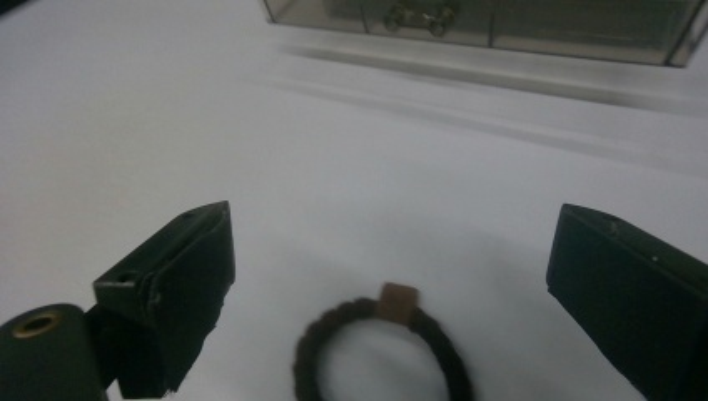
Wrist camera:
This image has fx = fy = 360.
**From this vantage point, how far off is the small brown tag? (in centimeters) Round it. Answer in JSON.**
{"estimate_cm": 15}

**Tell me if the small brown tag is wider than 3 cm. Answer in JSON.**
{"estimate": false}

